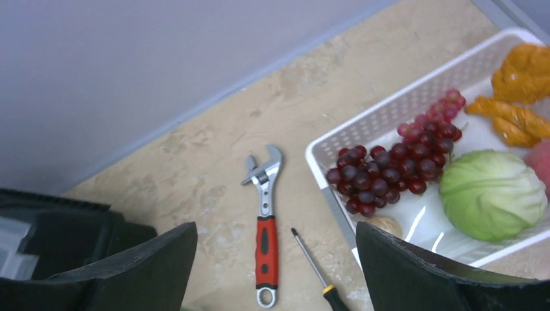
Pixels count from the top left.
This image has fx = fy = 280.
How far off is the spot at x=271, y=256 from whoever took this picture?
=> 16.7 in
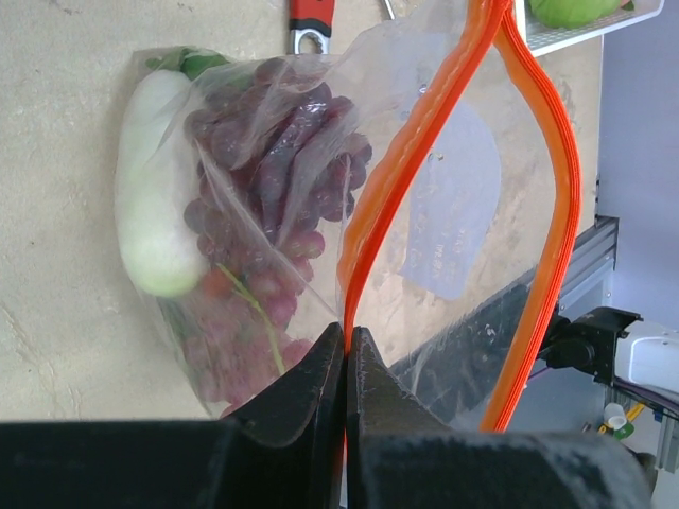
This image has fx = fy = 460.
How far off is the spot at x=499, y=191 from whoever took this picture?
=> 22.1 in
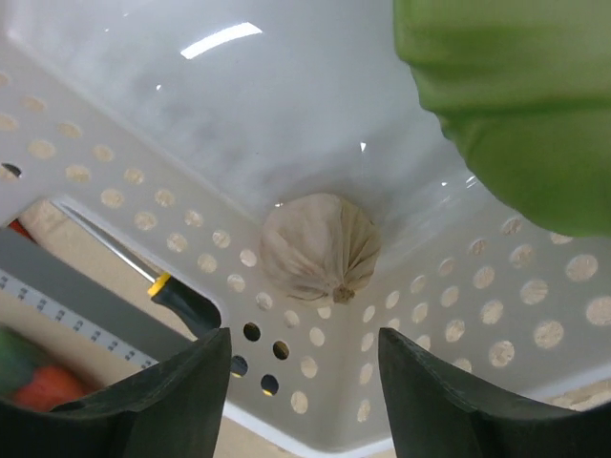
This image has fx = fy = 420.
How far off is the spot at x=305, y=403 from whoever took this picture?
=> 6.3 in
